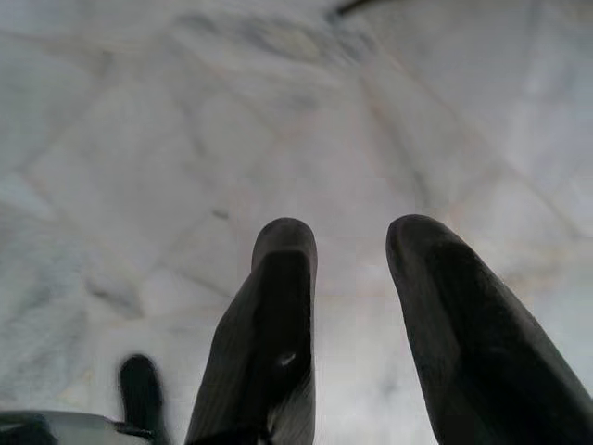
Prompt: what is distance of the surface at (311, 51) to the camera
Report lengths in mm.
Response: 709

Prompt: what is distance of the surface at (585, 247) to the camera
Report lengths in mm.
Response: 655

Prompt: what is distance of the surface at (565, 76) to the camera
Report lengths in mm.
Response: 806

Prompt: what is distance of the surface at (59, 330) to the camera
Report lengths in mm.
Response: 643

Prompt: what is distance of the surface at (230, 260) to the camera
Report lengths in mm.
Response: 653

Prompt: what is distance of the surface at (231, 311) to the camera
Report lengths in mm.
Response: 71

